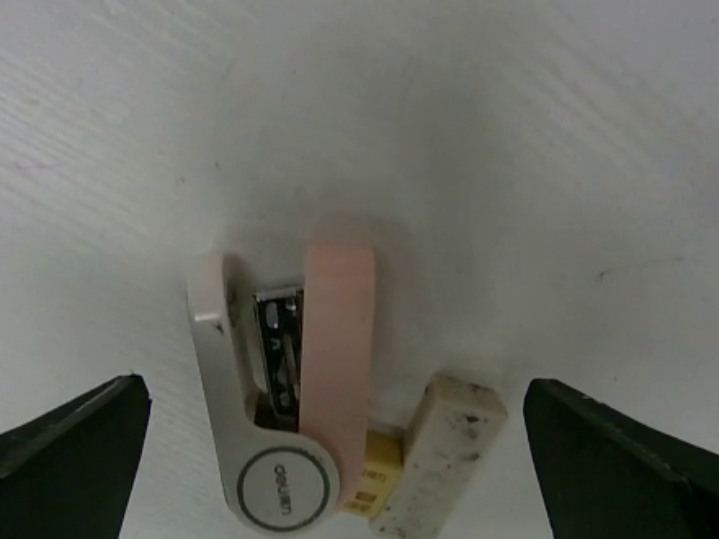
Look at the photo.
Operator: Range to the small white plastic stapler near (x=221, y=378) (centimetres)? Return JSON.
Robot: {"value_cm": 13.7}
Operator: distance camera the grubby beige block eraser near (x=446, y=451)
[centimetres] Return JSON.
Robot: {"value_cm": 17.3}
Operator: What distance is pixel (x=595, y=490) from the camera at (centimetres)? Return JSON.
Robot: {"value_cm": 10.8}
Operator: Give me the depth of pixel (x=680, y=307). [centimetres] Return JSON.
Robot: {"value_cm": 16.7}
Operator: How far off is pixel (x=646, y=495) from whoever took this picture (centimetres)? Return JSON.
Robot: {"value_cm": 9.1}
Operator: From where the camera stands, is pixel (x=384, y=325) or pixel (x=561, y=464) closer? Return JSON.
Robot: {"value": "pixel (x=561, y=464)"}
